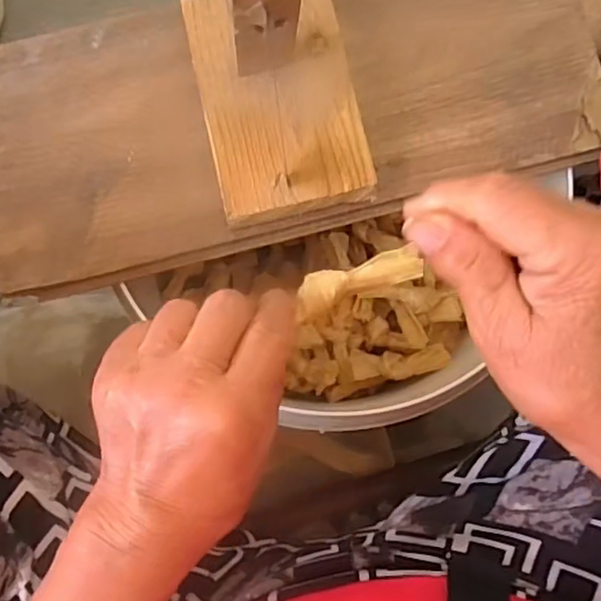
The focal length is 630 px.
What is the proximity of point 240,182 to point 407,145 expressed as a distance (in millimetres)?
106

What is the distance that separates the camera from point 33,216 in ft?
1.24

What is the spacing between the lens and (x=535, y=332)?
229 millimetres

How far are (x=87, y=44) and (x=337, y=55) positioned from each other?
0.520 ft

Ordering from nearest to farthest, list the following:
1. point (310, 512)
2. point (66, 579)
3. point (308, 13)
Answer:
point (66, 579) < point (308, 13) < point (310, 512)

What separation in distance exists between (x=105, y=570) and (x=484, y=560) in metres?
0.21

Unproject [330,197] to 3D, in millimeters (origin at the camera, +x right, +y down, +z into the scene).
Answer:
(17, -60, 364)

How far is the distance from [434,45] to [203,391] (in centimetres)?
27.2

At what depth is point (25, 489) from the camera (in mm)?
337

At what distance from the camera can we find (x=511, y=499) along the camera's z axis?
36.7cm

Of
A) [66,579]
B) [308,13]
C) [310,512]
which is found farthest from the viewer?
[310,512]

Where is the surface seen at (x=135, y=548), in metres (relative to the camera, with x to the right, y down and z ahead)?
(-0.069, 0.104, 0.263)

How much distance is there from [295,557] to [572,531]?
6.26 inches

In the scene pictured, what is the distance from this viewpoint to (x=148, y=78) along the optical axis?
0.39 m

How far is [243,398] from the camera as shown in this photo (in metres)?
0.25

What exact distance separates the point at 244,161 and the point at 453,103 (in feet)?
0.45

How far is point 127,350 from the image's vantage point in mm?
272

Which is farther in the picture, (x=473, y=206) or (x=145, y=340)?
(x=145, y=340)

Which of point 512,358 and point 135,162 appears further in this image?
point 135,162

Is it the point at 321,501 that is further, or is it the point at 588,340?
the point at 321,501

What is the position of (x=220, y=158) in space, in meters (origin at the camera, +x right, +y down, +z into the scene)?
(-0.047, -0.083, 0.366)

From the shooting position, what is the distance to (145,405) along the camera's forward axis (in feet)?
0.84

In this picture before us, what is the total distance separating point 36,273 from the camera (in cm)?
37.1
